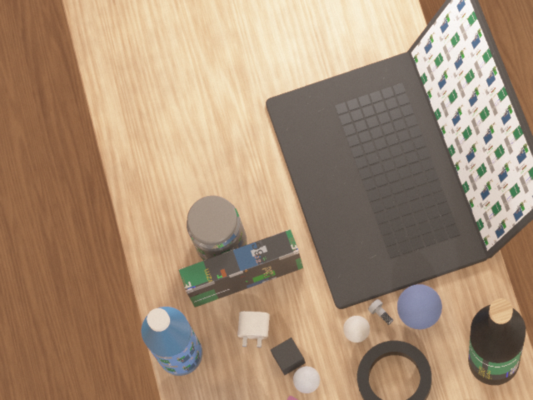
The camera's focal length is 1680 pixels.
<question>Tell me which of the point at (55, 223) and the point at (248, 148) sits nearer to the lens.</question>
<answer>The point at (248, 148).</answer>
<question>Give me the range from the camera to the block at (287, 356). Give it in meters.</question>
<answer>Approx. 2.48m.</answer>
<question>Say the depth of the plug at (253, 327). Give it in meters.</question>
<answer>Approx. 2.52m.</answer>
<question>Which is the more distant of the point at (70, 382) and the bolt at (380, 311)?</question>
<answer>The point at (70, 382).</answer>
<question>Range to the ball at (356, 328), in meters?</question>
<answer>Approx. 2.48m.</answer>
